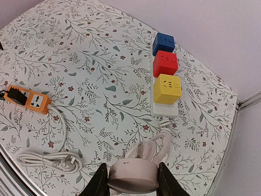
- State how much farther from the camera the spot at pixel column 205, row 86 is than the round socket seen at column 132, row 177. Answer in a sentence.
- How much farther the spot at pixel column 205, row 86 is than the round socket seen at column 132, row 177 from the camera: 41.5 centimetres.
- depth of the spot at pixel column 172, row 145
Answer in a sentence.
- The z-distance from the camera to the spot at pixel column 172, row 145 is 37.4 centimetres.
- Is the distance from the camera to the spot at pixel column 188, row 91 smaller than the distance from the camera to the spot at pixel column 185, row 157?
- No.
- How far away does the spot at pixel column 69, row 181 sit from the point where this was shot? Answer in a sentence.
- From the viewpoint of this photo, the spot at pixel column 69, row 181 is 28.5 centimetres away.
- Is it the spot at pixel column 190, row 76 or the spot at pixel column 43, row 88 that's closer to the camera? Answer in a sentence.
- Weighing the spot at pixel column 190, row 76 against the spot at pixel column 43, row 88 for camera distance, the nearer is the spot at pixel column 43, row 88.
- how far away is the round socket seen at column 132, row 177 from the spot at pixel column 172, row 145
Reply in plain English.
- Straight-line distance, the spot at pixel column 172, row 145 to the round socket seen at column 132, row 177: 33.8 centimetres.
